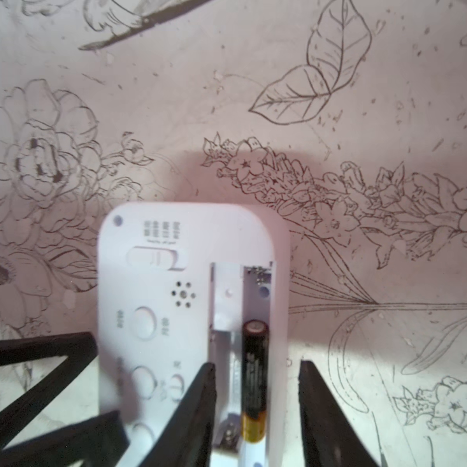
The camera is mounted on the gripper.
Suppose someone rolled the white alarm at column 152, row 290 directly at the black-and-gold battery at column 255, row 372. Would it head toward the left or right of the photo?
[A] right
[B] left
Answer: A
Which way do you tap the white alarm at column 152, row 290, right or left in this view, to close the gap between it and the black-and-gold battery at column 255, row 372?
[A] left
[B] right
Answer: B
